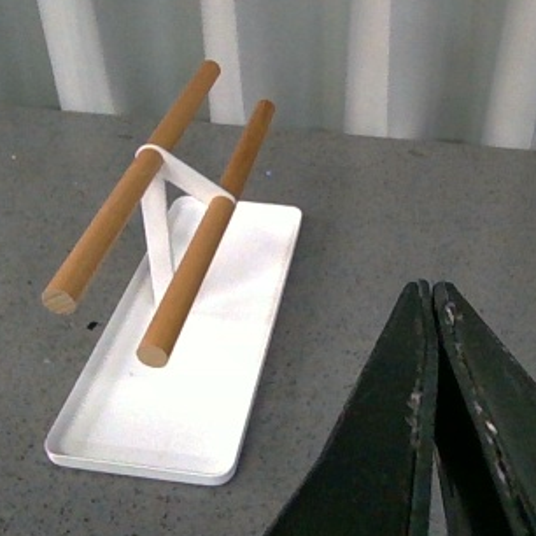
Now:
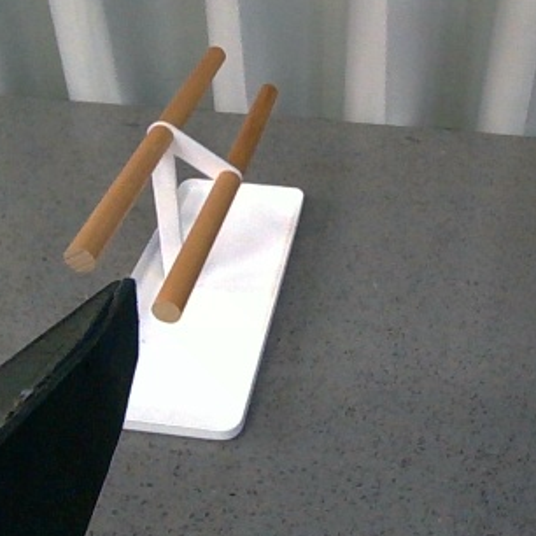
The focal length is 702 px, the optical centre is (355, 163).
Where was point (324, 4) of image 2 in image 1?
[325, 12]
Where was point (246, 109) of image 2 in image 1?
[242, 121]
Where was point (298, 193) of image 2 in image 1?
[296, 212]
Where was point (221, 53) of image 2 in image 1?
[216, 67]
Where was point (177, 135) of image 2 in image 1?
[167, 158]
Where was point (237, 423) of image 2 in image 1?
[229, 467]
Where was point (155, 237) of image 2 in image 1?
[145, 261]
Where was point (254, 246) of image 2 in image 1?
[249, 269]
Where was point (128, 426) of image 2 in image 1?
[114, 471]
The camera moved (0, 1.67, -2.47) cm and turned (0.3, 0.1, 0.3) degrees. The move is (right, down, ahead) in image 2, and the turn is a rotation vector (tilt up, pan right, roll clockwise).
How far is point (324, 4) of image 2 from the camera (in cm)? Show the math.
In image 1: (325, 12)
Lens distortion: small
With the camera's turn undone = (325, 12) rotated by (-0.3, -0.1, -0.3) degrees = (323, 16)
Shift in y = 16 - 4 = 12 px
Pixels from centre = 16 - 163 = -147 px
Depth = (focal length × move down - pixels from centre × move ahead) / shift = (702 × 1.67 - (-147) × (-2.47)) / 12 = (1172.34 - 363.09) / 12 = 809.25 / 12 = 67.4 cm
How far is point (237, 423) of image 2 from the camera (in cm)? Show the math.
In image 1: (229, 467)
Lens distortion: small
With the camera's turn undone = (229, 467) rotated by (-0.3, -0.1, -0.3) degrees = (229, 472)
Shift in y = 472 - 423 = 49 px
Pixels from centre = 472 - 163 = 309 px
Depth = (focal length × move down - pixels from centre × move ahead) / shift = (702 × 1.67 - 309 × (-2.47)) / 49 = (1172.34 - (-763.23)) / 49 = 1935.57 / 49 = 39.5 cm
